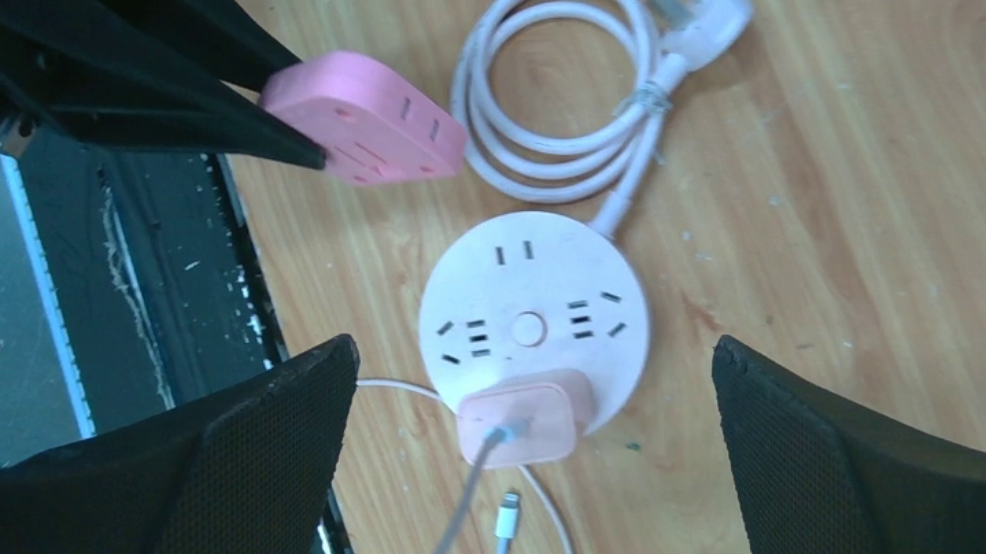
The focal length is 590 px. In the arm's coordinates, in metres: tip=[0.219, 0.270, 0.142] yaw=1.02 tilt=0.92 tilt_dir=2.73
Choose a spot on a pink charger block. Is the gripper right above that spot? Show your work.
Pink charger block: at (390, 137)
Where the gripper would land: (585, 328)
Gap right in the image ≈ -0.053 m
Gap up in the image ≈ 0.064 m
Image right, in the arm's axes = (cos(yaw), sin(yaw)) = (cos(1.02), sin(1.02)) = (0.523, 0.852)
Image up, in the arm's axes = (-sin(yaw), cos(yaw)) = (-0.852, 0.523)
Move = gap right * image right + gap up * image up = -0.053 * (0.523, 0.852) + 0.064 * (-0.852, 0.523) = (-0.082, -0.012) m
Goal = tip + move = (0.219, 0.270) + (-0.082, -0.012) = (0.137, 0.258) m
Distance to move = sqrt((-0.082)^2 + (-0.012)^2) = 0.083 m
Lined up (within 0.02 m)? 0.083 >= 0.02, so no
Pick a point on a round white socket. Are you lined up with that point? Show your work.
Round white socket: at (531, 302)
Where the gripper would land: (585, 328)
Gap right in the image ≈ -0.023 m
Gap up in the image ≈ 0.011 m
Image right, in the arm's axes = (cos(yaw), sin(yaw)) = (cos(1.02), sin(1.02)) = (0.523, 0.852)
Image up, in the arm's axes = (-sin(yaw), cos(yaw)) = (-0.852, 0.523)
Move = gap right * image right + gap up * image up = -0.023 * (0.523, 0.852) + 0.011 * (-0.852, 0.523) = (-0.021, -0.014) m
Goal = tip + move = (0.219, 0.270) + (-0.021, -0.014) = (0.198, 0.256) m
Distance to move = sqrt((-0.021)^2 + (-0.014)^2) = 0.025 m
Lined up (within 0.02 m)? 0.025 >= 0.02, so no
